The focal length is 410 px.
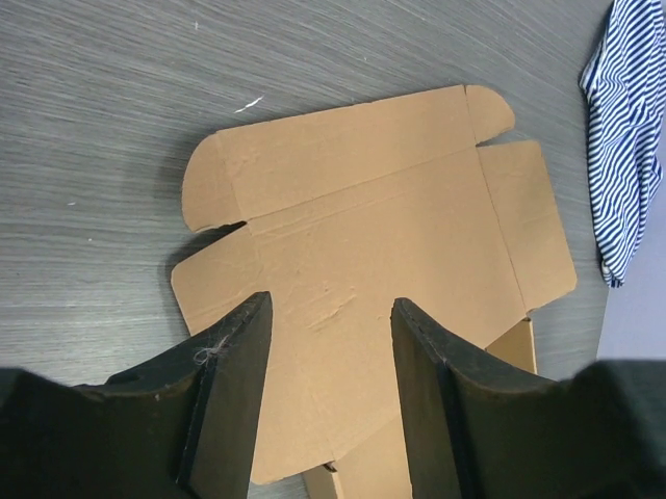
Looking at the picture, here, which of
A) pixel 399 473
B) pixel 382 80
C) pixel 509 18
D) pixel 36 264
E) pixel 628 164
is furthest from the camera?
pixel 628 164

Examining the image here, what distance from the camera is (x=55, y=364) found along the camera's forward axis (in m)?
0.232

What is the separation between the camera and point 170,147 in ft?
0.830

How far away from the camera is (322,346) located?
0.291 metres

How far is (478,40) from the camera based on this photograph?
40.7 cm

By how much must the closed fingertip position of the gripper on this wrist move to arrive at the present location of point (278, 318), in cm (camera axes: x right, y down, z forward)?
(-3.5, 2.8, 12.6)

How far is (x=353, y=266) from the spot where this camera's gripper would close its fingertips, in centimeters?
16.1

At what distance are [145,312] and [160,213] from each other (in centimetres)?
6.3

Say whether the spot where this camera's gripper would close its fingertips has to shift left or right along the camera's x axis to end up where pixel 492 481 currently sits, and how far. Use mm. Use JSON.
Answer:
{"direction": "right", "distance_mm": 26}

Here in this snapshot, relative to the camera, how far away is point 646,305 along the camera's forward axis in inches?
27.15

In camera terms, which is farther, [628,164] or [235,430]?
[628,164]

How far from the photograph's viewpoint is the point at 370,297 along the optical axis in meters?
0.315

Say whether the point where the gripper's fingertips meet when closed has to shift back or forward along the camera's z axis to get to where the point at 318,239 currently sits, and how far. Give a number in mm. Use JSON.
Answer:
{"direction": "forward", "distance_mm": 148}

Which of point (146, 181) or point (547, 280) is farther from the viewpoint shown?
point (547, 280)

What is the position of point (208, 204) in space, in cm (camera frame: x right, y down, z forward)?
(-7.6, -2.9, 24.8)

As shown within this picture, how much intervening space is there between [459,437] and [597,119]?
0.620 metres

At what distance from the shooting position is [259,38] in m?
0.277

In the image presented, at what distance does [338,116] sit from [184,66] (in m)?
0.114

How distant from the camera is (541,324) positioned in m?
0.561

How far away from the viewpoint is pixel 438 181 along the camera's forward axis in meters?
0.364

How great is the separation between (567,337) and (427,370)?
0.631 meters

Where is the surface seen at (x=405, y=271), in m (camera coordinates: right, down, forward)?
(0.059, 0.017, 0.334)

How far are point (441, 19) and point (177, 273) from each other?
32.5cm

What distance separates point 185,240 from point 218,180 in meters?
0.047

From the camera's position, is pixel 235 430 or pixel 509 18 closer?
pixel 235 430

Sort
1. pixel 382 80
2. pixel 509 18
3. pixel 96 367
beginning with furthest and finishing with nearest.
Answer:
pixel 509 18, pixel 382 80, pixel 96 367

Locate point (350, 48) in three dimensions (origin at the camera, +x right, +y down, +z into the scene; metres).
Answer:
(0.013, -0.161, 0.320)
